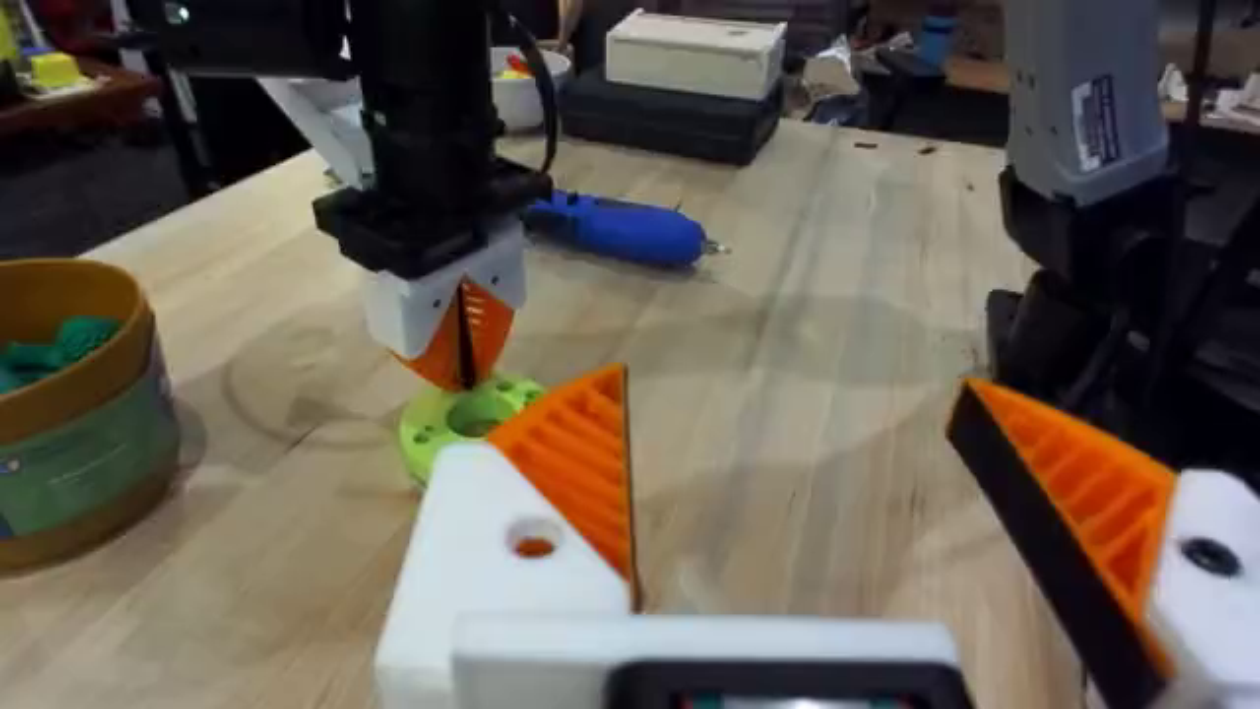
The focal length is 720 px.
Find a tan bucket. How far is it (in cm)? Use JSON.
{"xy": [81, 434], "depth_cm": 31.3}
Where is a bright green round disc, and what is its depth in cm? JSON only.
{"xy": [473, 418], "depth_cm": 41.9}
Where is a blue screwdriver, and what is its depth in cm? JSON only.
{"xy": [613, 225], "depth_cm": 57.9}
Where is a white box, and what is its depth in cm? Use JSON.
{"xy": [693, 56], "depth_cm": 78.0}
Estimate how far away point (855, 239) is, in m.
0.651
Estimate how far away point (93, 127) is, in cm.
345.2
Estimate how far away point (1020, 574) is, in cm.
35.2
